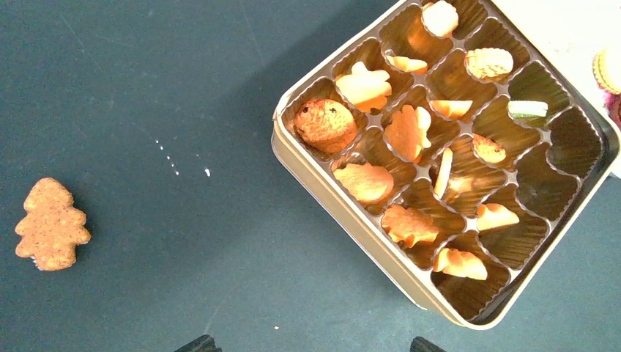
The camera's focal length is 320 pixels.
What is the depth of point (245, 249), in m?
0.219
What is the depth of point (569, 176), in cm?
21.5
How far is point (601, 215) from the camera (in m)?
0.271
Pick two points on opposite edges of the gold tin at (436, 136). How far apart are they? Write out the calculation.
Physical size ≈ 17.9 cm
Edges: (344, 44), (551, 251)
Size in pixels = √((551 − 344)² + (251 − 44)²) = 293 px
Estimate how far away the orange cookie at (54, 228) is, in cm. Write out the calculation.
Physical size ≈ 3.7 cm
Edges: (25, 210), (79, 244)
Size in pixels = √((79 − 25)² + (244 − 210)²) = 64 px
Depth = focal length × physical size ÷ size in pixels = 320 × 3.7 ÷ 64 = 18.5 cm
